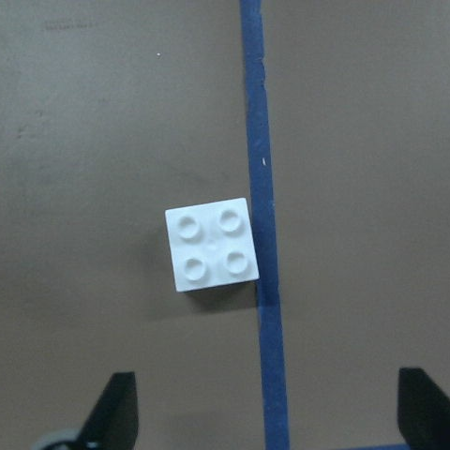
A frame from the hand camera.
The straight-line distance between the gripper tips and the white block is 55 mm.
